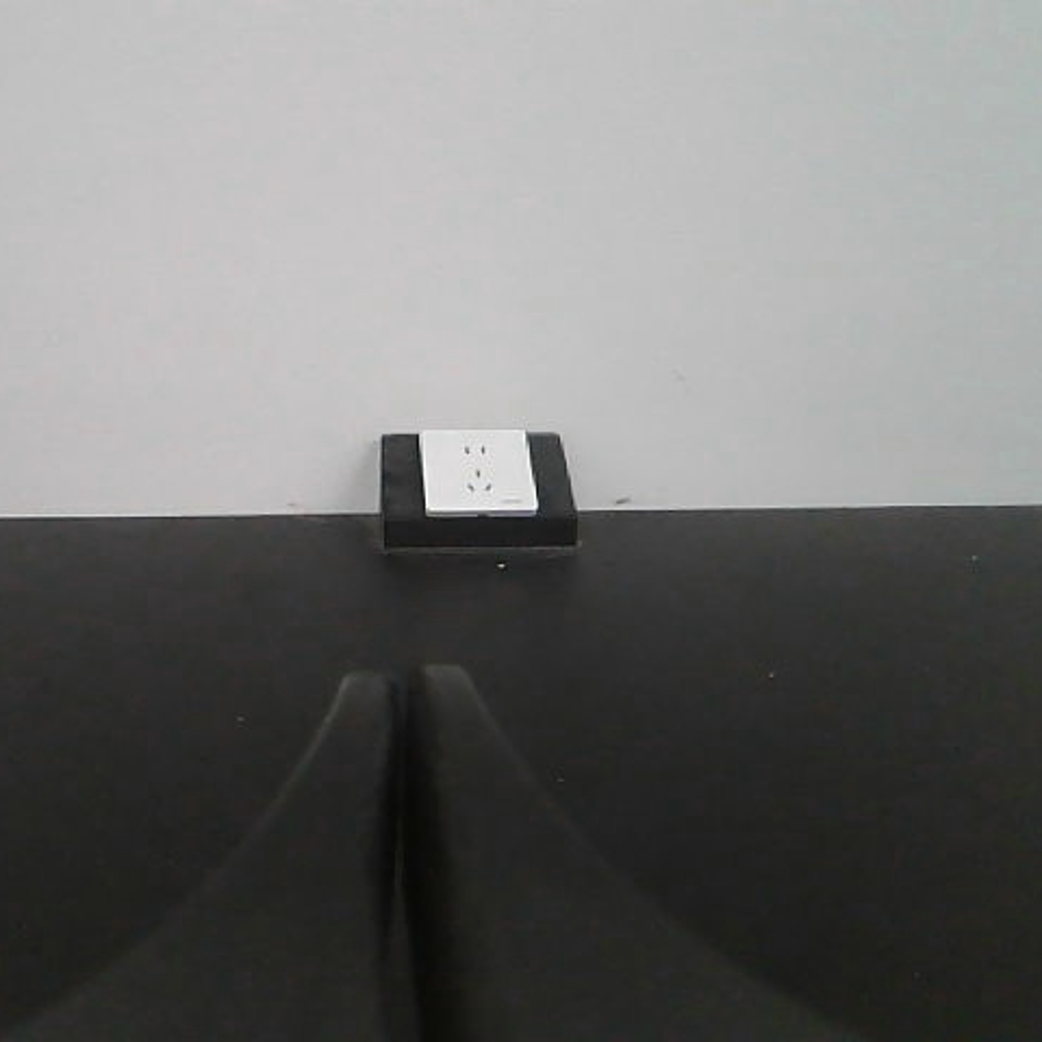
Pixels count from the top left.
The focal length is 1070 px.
### Jaw opening for the socket at x=480, y=489? A rough figure will do. Write numbers in words.
Eighty-four millimetres

### So how far away from us is the socket at x=480, y=489 in this picture? A rough figure will do. Write numbers in words.
Eight hundred fourteen millimetres

